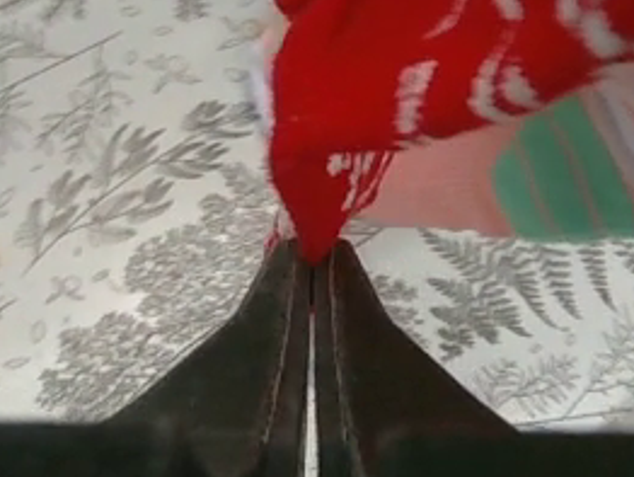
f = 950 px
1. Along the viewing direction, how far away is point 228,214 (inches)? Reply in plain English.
The distance between the lens and point 228,214 is 14 inches.
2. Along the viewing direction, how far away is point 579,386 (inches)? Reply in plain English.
The distance between the lens and point 579,386 is 15 inches.
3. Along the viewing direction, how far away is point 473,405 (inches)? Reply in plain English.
The distance between the lens and point 473,405 is 3 inches.
